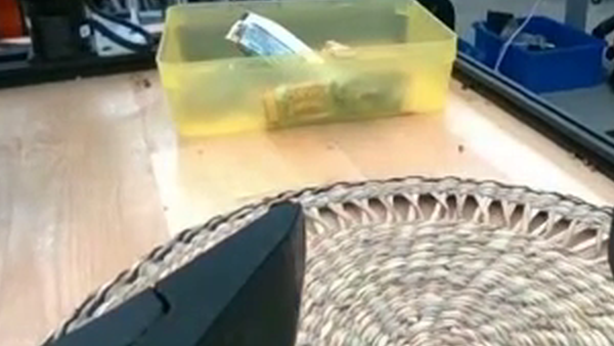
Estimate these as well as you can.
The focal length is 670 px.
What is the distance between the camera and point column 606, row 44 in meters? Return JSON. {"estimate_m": 2.757}
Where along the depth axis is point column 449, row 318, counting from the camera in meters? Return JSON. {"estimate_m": 0.330}
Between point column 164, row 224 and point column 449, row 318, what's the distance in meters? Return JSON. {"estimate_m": 0.202}
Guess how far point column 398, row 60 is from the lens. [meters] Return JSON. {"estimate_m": 0.546}
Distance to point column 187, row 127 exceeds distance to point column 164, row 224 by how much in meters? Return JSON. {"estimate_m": 0.114}
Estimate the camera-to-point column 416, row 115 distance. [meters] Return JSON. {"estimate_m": 0.574}
